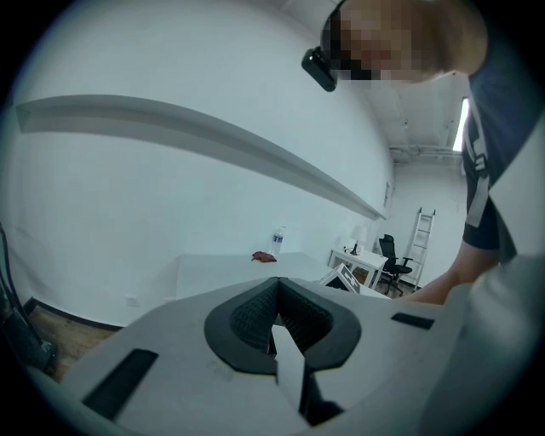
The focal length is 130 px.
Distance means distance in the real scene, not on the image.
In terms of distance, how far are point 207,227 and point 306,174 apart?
0.784 m

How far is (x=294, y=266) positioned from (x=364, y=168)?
4.513 feet

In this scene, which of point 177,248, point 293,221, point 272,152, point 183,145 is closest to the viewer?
point 183,145

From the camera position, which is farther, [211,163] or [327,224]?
[327,224]

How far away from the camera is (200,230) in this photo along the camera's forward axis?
614 millimetres

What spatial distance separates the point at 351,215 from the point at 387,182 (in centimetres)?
158.5

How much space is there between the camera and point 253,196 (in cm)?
74.5

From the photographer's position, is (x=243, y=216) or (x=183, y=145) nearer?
(x=183, y=145)

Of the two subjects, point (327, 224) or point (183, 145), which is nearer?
point (183, 145)

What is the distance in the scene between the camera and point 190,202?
564mm

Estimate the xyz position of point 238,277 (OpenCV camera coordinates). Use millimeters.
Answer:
(-160, 282, 548)

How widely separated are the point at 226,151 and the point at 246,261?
24.27 inches

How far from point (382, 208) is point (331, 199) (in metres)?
1.769

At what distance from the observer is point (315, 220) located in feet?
3.628

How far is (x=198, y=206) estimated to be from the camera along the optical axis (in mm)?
590

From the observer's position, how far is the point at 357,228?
50.29 inches

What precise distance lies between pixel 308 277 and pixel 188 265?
0.630 metres

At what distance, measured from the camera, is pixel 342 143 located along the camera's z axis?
95.4cm

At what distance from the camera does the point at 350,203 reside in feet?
4.741

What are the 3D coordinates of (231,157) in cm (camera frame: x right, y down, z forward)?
(-22.5, -31.0, 63.1)

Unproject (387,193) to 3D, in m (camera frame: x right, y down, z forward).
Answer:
(2.398, -0.475, 2.183)

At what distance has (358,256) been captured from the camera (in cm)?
120.2

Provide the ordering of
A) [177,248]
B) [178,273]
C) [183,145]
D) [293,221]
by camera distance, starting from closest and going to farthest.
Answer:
[178,273]
[183,145]
[177,248]
[293,221]
